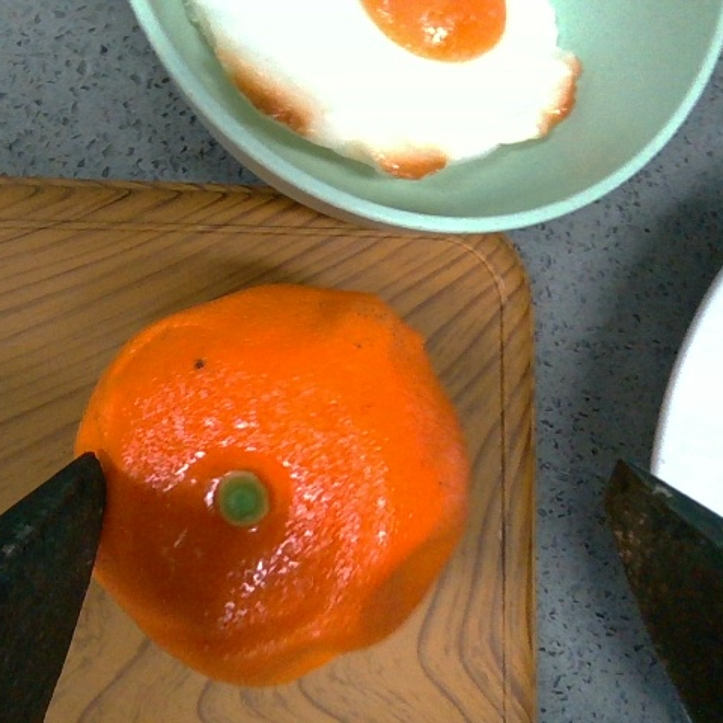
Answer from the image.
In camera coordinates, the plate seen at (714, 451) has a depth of 0.16 m.
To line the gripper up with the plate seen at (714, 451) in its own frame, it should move 0.10 m to the right and 0.03 m down.
